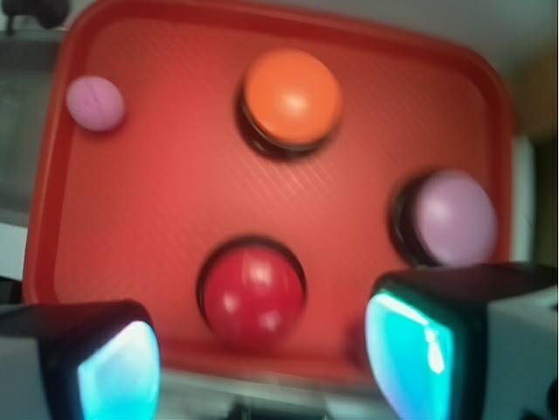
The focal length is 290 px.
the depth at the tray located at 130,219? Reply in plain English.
The tray located at 130,219 has a depth from the camera of 23.0 cm.
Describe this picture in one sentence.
A gripper with glowing blue-green fingertips is above a red tray holding several rounded objects in orange, red, pink and light purple.
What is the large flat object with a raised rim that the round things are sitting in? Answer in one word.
Tray
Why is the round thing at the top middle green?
It's orange, not green.
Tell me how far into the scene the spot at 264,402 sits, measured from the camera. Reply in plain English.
The z-distance from the camera to the spot at 264,402 is 21.7 cm.
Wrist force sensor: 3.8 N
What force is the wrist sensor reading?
3.8 N
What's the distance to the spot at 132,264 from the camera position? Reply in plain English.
The range from the camera to the spot at 132,264 is 22.8 cm.
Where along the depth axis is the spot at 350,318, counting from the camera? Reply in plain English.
Relative to the camera, the spot at 350,318 sits at a depth of 24.0 cm.
